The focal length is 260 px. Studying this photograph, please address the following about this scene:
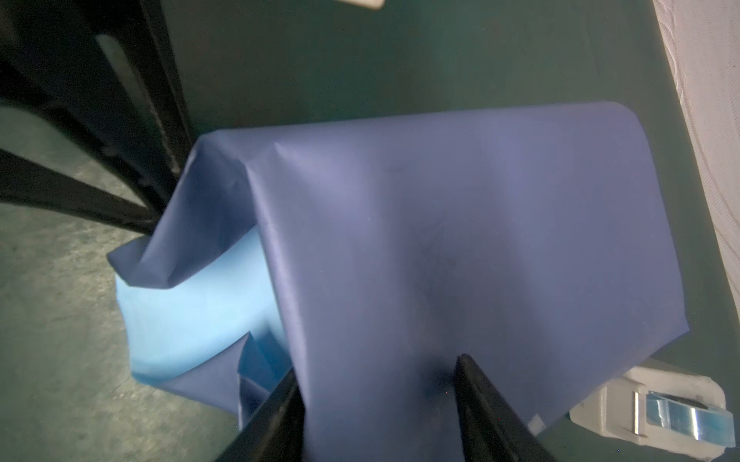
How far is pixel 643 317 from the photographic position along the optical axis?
145 millimetres

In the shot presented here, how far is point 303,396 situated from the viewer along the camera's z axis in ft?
0.249

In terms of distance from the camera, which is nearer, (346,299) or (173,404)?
(346,299)

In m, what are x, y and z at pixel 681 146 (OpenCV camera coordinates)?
(0.386, -0.090, 0.328)

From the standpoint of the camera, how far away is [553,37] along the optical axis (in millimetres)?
260

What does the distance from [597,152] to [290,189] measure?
0.175m

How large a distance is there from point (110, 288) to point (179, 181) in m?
0.081

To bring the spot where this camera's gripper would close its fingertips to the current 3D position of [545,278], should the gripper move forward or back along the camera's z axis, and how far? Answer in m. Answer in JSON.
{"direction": "forward", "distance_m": 0.028}

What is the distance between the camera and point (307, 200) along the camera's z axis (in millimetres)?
80

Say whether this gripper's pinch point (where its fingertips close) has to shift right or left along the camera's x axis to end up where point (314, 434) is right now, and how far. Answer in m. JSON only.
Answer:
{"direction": "left", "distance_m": 0.018}

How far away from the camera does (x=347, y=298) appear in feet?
0.273

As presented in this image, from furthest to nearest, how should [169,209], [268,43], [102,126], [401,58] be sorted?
[401,58] > [268,43] > [169,209] > [102,126]

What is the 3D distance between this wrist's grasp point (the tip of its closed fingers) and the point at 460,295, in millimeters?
41

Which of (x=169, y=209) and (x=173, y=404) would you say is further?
(x=173, y=404)

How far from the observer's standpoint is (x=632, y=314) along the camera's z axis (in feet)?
0.467

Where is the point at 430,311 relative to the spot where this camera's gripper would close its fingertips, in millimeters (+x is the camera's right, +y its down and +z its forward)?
(20, -20, 1)

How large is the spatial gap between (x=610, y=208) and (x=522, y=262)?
0.080m

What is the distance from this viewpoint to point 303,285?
3.09 inches

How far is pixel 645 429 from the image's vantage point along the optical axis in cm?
19.2

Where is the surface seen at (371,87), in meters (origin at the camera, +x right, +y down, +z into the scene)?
(-0.005, -0.089, 0.182)

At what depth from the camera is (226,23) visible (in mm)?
153

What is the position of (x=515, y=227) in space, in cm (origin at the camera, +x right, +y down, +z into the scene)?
(6.3, 0.3, 12.0)

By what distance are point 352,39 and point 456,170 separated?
13.3 cm

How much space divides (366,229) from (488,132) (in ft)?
0.251

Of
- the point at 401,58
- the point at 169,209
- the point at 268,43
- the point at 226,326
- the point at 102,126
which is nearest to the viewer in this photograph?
the point at 102,126

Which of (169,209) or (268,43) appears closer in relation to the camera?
(169,209)
